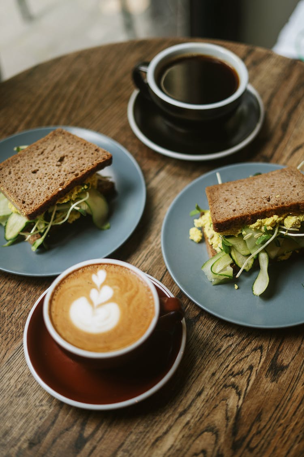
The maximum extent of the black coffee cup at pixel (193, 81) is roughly 12.7cm.
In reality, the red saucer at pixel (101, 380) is 12.6cm wide.
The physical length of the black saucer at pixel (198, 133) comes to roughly 14.6cm.
